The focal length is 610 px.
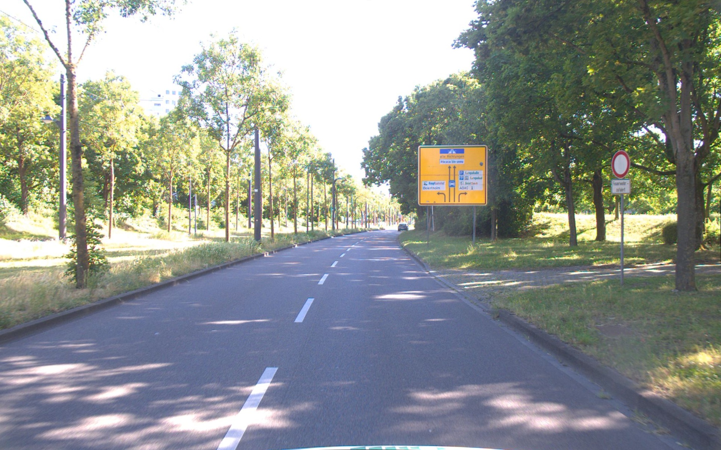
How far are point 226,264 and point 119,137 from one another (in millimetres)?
18162

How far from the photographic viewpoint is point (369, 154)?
6760cm

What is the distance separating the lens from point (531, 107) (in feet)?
78.4

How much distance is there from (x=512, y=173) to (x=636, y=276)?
1021 inches

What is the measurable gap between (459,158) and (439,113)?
22.7 metres

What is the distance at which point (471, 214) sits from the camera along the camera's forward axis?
4035 centimetres

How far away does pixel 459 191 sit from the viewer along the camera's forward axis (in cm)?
3132

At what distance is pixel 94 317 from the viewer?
9458 millimetres

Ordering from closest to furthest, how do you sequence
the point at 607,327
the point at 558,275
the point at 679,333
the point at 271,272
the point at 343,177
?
the point at 679,333 → the point at 607,327 → the point at 558,275 → the point at 271,272 → the point at 343,177

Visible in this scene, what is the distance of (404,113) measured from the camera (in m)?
57.2

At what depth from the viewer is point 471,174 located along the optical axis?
3123cm

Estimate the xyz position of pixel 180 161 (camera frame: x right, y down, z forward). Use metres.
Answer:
(-13.50, -4.16, 44.05)

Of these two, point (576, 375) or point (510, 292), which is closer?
point (576, 375)

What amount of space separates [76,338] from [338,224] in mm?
67052

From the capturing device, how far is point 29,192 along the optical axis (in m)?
49.0

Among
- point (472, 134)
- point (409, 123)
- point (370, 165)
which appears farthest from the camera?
point (370, 165)

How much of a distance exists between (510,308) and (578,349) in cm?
335

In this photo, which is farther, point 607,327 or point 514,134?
point 514,134

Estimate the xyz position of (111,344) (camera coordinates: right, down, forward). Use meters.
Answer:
(-3.16, 1.45, 7.50)

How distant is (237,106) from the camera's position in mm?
26640

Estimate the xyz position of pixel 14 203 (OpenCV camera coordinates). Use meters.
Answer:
(-27.42, -1.34, 47.22)

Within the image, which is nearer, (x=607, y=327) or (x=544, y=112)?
(x=607, y=327)

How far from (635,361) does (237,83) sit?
19.8m
